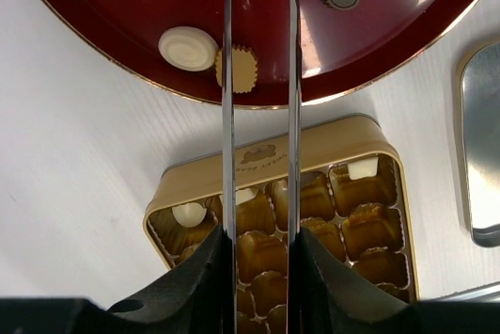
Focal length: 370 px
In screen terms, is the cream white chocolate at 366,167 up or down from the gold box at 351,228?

up

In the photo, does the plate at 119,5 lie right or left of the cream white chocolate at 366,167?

left

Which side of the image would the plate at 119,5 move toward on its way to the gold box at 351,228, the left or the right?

right

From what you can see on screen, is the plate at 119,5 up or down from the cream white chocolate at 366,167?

up

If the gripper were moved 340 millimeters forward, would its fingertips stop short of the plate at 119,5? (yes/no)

No.

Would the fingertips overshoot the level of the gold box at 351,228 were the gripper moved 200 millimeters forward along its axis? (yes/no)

Yes.

